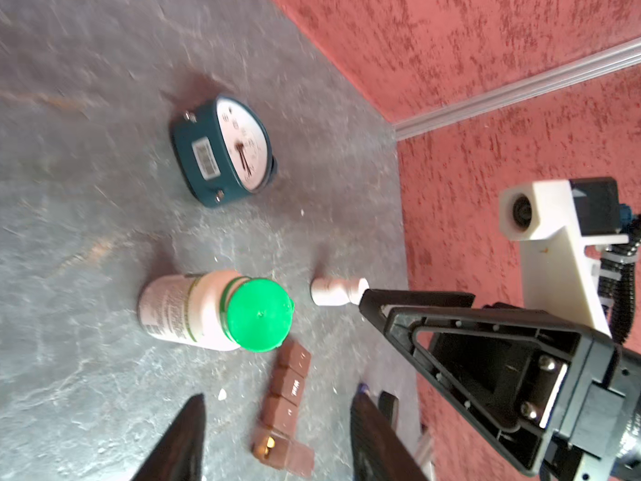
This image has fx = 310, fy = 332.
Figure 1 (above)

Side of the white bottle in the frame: left.
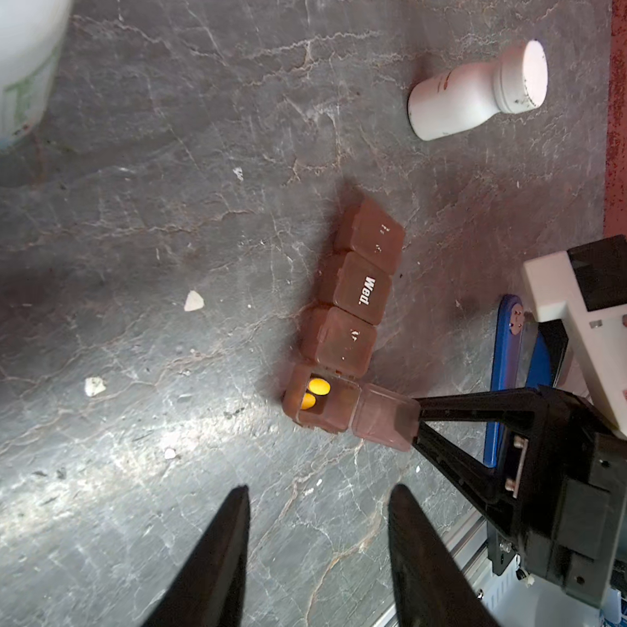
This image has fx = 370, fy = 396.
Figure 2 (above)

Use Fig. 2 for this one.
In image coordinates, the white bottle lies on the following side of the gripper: right.
